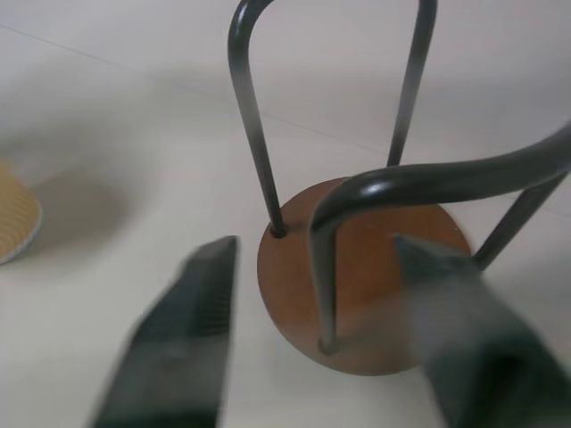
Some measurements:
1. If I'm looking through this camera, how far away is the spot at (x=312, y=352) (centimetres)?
15.8cm.
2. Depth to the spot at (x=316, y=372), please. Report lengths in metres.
0.159m.
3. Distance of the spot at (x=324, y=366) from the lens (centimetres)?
16.0cm.
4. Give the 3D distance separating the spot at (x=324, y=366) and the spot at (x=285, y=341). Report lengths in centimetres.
2.1cm.
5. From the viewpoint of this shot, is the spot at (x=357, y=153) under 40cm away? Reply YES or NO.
YES.
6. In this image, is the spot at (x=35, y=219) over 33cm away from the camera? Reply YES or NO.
NO.
